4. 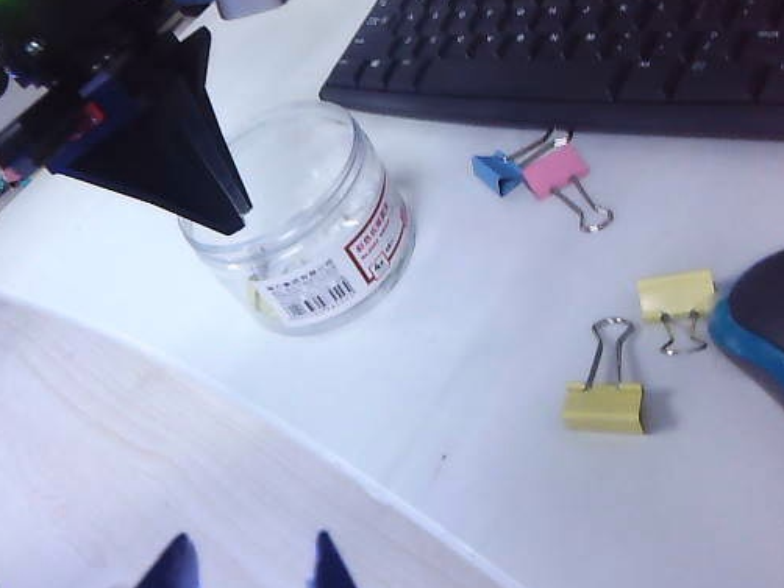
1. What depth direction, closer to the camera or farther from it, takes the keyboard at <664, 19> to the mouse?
closer
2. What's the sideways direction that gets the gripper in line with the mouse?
right
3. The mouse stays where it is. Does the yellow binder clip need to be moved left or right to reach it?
right
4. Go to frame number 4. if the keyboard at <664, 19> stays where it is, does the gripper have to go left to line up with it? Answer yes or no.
no
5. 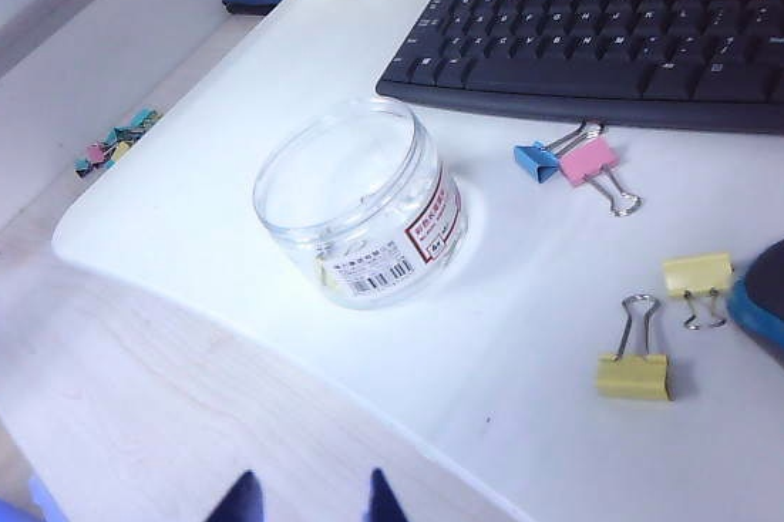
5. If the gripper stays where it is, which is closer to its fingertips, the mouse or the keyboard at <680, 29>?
the mouse
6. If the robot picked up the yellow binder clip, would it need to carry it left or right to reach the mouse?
right
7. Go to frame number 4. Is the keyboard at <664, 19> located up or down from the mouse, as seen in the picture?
up
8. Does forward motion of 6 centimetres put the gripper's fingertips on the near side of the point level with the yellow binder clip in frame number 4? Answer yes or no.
yes
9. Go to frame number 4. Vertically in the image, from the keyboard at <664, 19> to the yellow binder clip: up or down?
down
